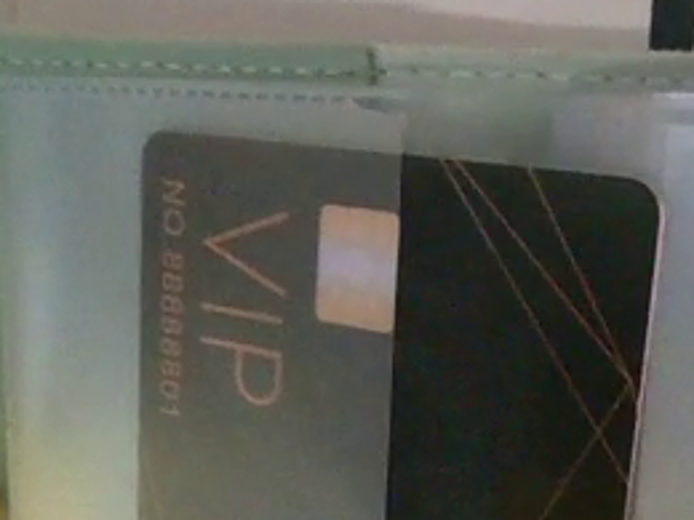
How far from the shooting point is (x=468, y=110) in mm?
97

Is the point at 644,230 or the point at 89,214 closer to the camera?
the point at 644,230

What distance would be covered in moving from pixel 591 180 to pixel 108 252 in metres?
0.058

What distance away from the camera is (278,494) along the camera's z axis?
0.361 feet

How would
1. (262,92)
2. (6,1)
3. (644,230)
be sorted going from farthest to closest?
(6,1) → (262,92) → (644,230)

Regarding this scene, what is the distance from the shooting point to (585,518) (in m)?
0.091

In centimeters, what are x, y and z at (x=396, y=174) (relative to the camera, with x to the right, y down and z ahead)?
(0.5, -0.8, 10.0)

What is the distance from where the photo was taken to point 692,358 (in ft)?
0.280

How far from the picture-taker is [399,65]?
0.340ft

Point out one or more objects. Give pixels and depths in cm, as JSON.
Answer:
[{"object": "dark VIP credit card", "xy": [391, 425], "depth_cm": 10.2}]

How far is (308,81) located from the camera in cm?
10.7

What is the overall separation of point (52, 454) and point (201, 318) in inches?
1.19

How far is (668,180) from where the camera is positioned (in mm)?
86

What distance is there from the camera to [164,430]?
0.119 meters

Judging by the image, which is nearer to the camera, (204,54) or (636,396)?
(636,396)

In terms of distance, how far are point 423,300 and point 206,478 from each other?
0.113ft

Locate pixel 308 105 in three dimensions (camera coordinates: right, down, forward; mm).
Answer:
(-4, -15, 106)

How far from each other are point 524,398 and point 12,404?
0.070 m
